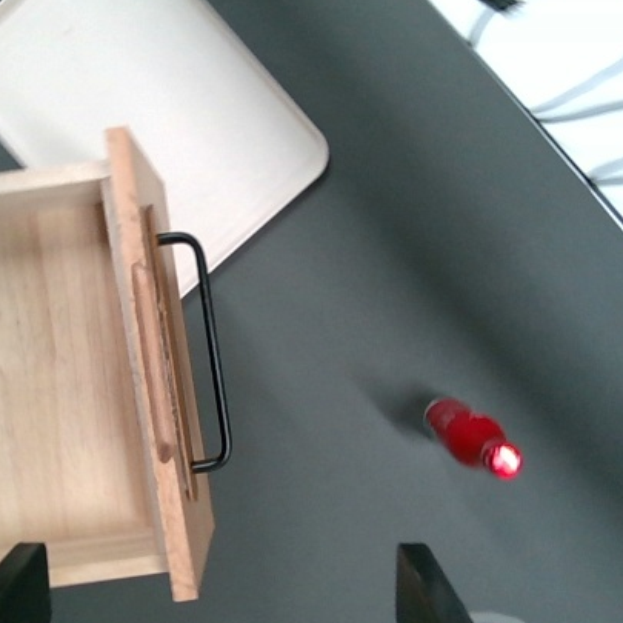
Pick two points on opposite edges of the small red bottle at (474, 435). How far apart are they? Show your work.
Actual size ≈ 4.8 cm
Edge pixels: (461, 462), (485, 416)
Size in the image = sqrt((485 - 461)^2 + (462 - 416)^2) = 52 px
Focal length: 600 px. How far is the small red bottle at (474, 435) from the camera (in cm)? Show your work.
Distance from the camera = focal length * actual size / size in the image = 600 * 4.8 / 52 = 55.4 cm
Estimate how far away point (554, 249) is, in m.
0.650
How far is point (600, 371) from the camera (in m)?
0.654
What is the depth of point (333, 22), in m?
0.648
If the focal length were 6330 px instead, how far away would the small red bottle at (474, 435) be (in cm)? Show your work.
Distance from the camera = focal length * actual size / size in the image = 6330 * 4.8 / 52 = 584.3 cm
